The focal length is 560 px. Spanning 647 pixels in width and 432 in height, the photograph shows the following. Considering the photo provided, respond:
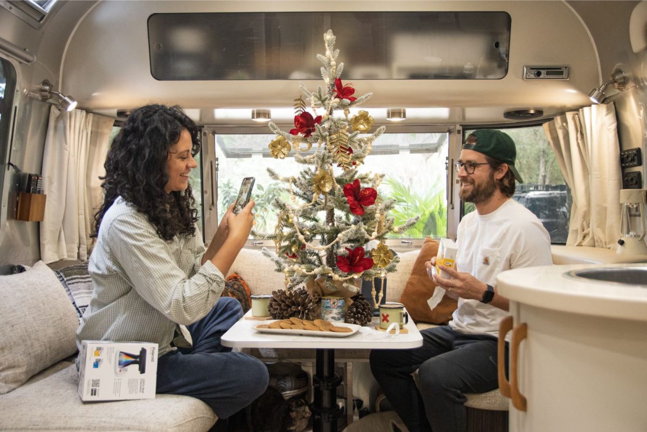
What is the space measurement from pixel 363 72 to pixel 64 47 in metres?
1.79

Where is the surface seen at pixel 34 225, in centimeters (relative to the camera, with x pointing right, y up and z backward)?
(-162, -5, -312)

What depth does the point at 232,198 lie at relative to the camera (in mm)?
3926

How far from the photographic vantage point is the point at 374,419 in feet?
9.91

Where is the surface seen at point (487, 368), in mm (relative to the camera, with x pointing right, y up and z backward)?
(644, -597, -2186)

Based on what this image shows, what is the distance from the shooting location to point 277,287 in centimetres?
353

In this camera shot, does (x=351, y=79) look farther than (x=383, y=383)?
Yes

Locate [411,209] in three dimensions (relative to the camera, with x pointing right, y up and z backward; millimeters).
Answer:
(615, 47, -3873)

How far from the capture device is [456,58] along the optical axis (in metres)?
3.37

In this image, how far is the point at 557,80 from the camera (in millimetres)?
3314

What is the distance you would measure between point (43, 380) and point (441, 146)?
9.17 feet

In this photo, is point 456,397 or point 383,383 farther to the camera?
point 383,383

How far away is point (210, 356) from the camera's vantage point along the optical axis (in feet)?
6.72

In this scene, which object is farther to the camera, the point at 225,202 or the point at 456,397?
the point at 225,202

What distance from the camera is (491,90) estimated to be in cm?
338

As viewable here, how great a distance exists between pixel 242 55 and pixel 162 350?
6.60ft

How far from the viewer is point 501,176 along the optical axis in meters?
2.48

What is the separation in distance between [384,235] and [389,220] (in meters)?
0.06

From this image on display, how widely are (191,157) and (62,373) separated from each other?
40.3 inches

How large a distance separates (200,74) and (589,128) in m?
2.37

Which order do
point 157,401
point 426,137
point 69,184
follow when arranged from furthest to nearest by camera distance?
point 426,137
point 69,184
point 157,401

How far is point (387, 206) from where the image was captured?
7.23ft

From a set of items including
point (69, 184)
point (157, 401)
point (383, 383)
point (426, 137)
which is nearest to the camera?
point (157, 401)
